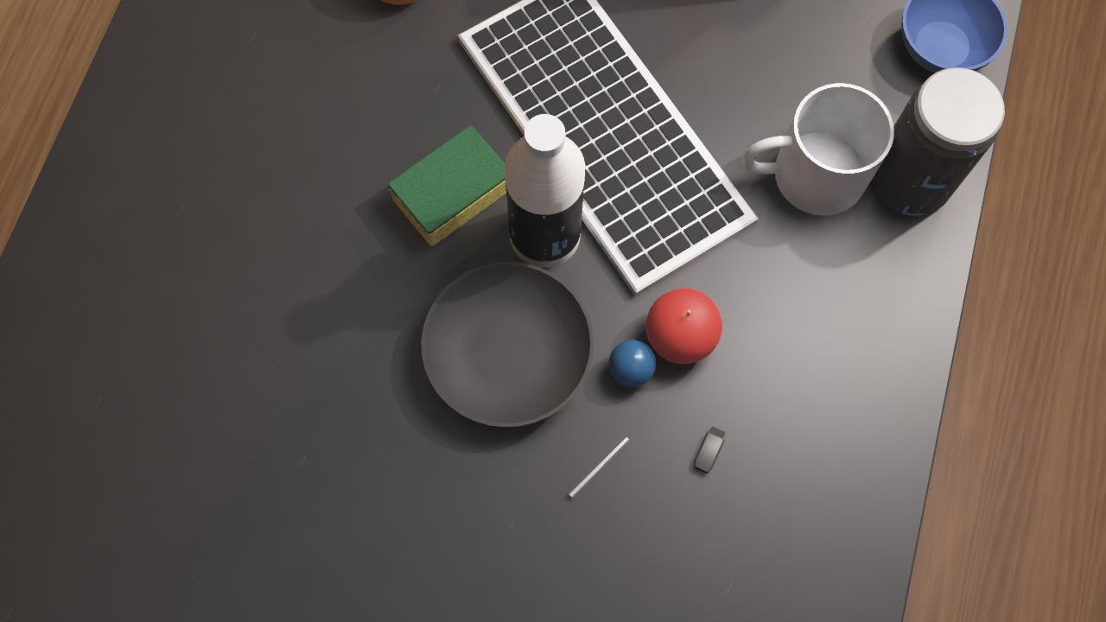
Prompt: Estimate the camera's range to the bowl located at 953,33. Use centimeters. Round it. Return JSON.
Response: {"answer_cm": 114}

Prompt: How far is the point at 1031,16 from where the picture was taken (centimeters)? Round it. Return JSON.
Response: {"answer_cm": 210}

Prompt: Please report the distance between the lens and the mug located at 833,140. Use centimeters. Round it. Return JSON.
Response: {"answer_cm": 110}

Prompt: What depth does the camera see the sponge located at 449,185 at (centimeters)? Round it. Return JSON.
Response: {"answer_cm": 105}

